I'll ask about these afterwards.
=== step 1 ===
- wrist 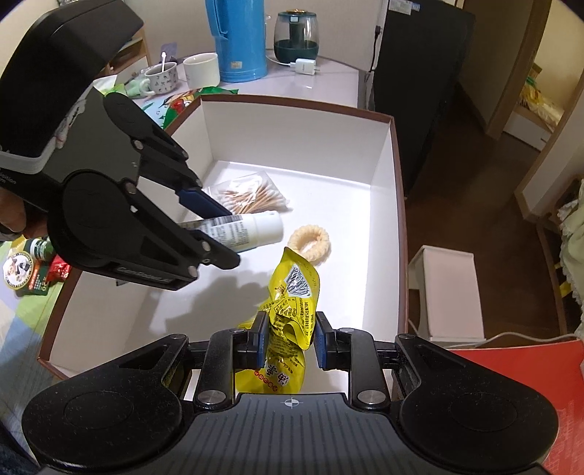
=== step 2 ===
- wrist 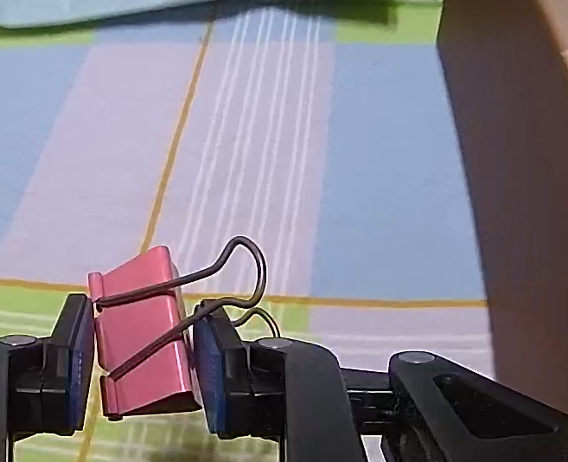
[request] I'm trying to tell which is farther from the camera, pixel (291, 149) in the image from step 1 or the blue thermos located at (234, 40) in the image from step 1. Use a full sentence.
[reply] From the camera's viewpoint, the farther of pixel (291, 149) in the image from step 1 and the blue thermos located at (234, 40) in the image from step 1 is the blue thermos located at (234, 40) in the image from step 1.
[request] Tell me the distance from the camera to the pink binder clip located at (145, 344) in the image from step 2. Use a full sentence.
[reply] From the lens, the pink binder clip located at (145, 344) in the image from step 2 is about 13.4 cm away.
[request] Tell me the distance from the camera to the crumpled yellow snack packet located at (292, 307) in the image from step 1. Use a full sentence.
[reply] Judging by eye, the crumpled yellow snack packet located at (292, 307) in the image from step 1 is 14.2 cm from the camera.
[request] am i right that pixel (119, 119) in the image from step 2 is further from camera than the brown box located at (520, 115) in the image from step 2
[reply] Yes
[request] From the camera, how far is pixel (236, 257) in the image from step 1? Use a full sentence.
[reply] Seen from the camera, pixel (236, 257) in the image from step 1 lies at a depth of 19.5 cm.
